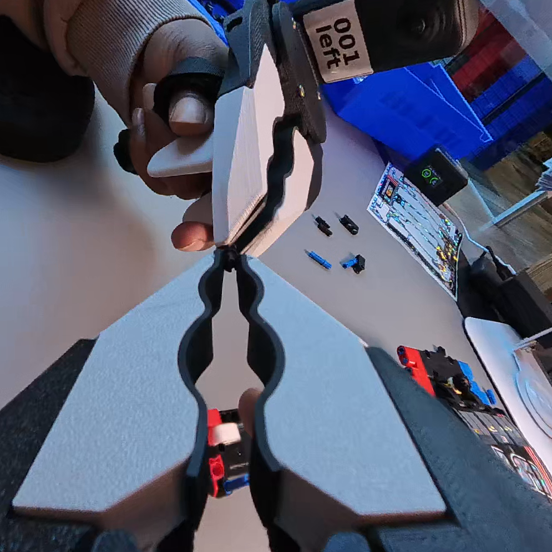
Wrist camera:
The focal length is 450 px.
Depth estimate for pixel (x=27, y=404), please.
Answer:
0.075m
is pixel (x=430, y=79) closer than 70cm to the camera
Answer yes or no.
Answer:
No
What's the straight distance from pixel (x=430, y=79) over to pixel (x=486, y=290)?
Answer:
0.456m
